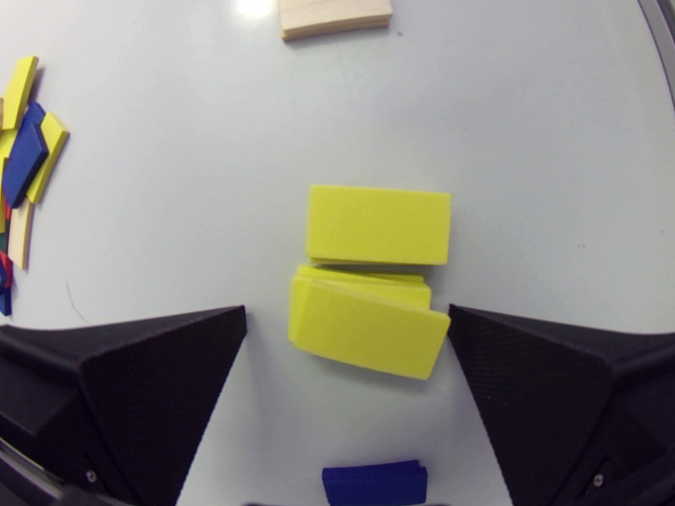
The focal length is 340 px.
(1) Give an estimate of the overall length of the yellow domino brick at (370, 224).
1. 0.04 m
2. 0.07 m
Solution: 1
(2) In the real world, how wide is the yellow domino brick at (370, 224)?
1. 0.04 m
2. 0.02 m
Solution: 2
